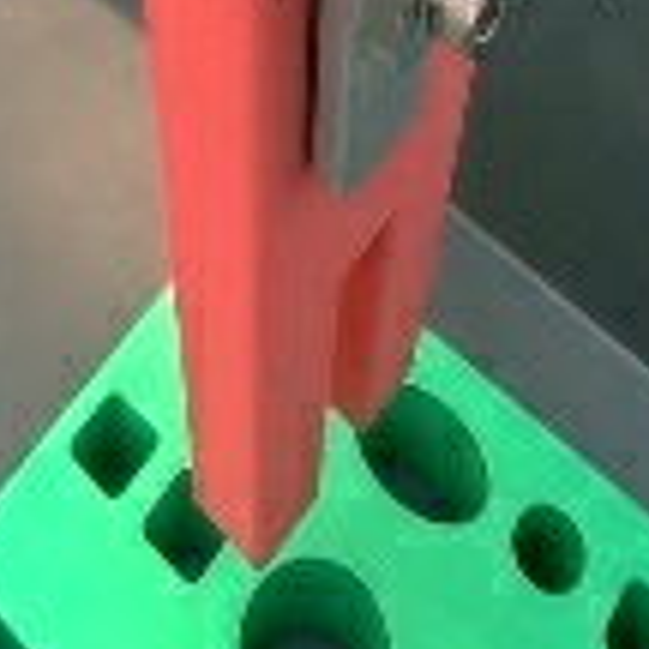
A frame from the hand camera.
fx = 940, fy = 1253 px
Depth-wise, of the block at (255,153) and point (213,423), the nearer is the block at (255,153).
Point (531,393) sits 43.7 centimeters from the camera.
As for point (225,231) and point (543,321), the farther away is point (543,321).
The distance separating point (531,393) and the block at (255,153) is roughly 32.4 centimeters.
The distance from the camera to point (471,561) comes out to 34.5 centimeters.
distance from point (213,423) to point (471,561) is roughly 17.1 centimeters
